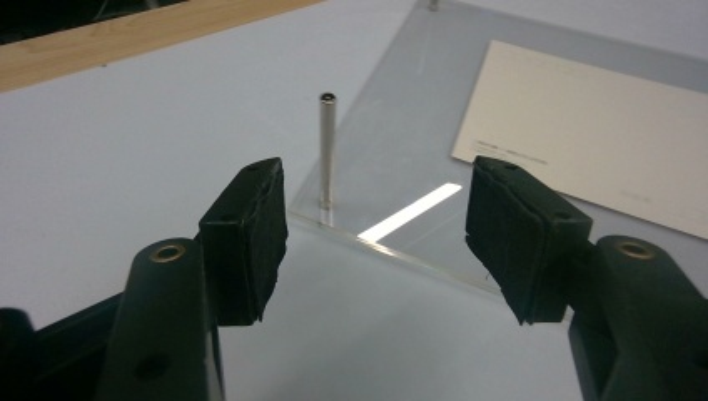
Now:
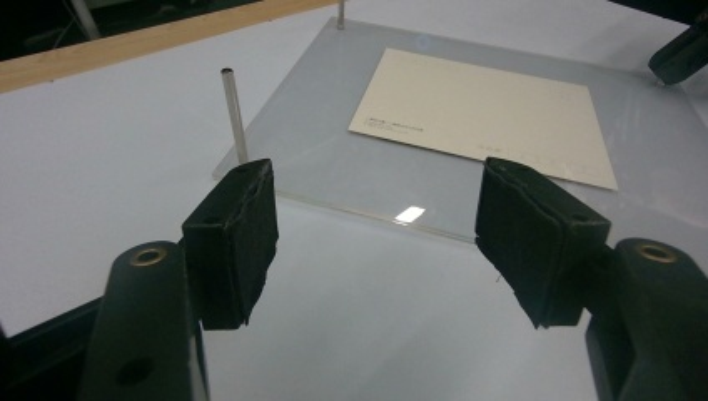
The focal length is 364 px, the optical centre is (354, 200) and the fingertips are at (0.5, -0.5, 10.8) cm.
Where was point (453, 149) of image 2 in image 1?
[585, 194]
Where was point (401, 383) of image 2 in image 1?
out of view
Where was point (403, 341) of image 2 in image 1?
out of view
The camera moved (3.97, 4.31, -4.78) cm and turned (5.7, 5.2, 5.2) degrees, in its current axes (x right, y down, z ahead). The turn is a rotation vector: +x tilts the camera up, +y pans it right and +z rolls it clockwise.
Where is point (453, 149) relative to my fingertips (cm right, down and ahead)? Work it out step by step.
In image 1: (585, 194)
Lens distortion: small
Without the rotation = (585, 194) rotated by (-5.7, -5.2, -5.2) degrees = (541, 211)
Shift in x = 541 - 453 = 88 px
Pixels from centre = 541 - 354 = 187 px
Depth = (focal length * move right - pixels from centre * move ahead) / shift = (364 * 3.97 - 187 * (-4.78)) / 88 = (1445.08 - (-893.86)) / 88 = 2338.94 / 88 = 26.6 cm
Right of the camera = (x - centre x) * depth / focal length = (453 - 354) * 26.6 / 364 = 7.2 cm
Down from the camera = (y - centre y) * depth / focal length = (149 - 200) * 26.6 / 364 = -3.7 cm
Offset = (right, down, depth) - fingertips = (7.2, -3.7, 26.6) - (0.5, -0.5, 10.8) = (6.7, -3.2, 15.8) cm
Is that point where the fingertips would close? no
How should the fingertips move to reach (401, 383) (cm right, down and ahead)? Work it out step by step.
In image 1: out of view, so can't triangulate
Estimated depth: about 15.5 cm
Right of the camera = (x - centre x) * depth / focal length = (401 - 354) * 15.5 / 364 = 2.0 cm
Down from the camera = (y - centre y) * depth / focal length = (383 - 200) * 15.5 / 364 = 7.8 cm
Offset = (right, down, depth) - fingertips = (2.0, 7.8, 15.5) - (0.5, -0.5, 10.8) = (1.5, 8.3, 4.7) cm
Is that point where the fingertips would close? no
